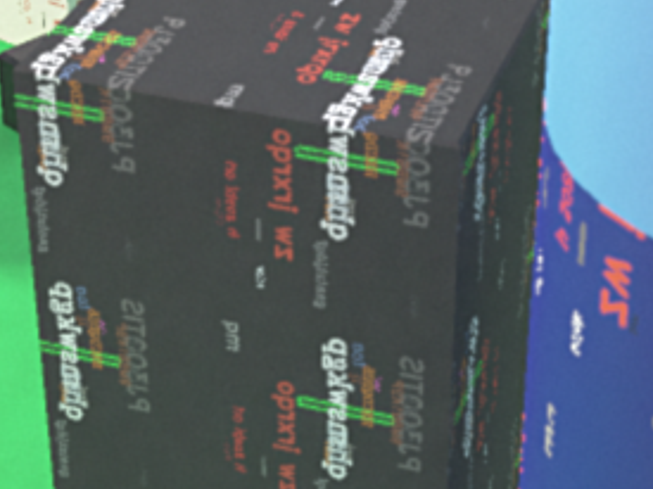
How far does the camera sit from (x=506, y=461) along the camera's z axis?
1.397 feet

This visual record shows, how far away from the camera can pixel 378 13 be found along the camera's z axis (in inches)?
14.46

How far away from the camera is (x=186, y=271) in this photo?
0.36 meters

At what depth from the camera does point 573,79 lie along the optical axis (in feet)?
0.89

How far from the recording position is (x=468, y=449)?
1.257 feet

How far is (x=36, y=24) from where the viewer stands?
0.62 meters

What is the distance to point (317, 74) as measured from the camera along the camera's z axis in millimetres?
348

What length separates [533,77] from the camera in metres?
0.38
